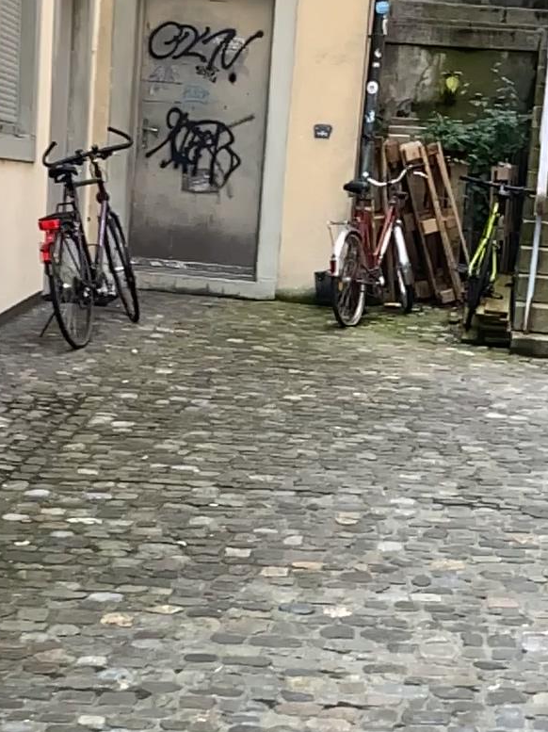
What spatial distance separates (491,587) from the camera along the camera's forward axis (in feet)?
15.4

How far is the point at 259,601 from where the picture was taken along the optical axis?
4476 millimetres

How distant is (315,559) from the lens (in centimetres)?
490

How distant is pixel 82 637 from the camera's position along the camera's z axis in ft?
13.5
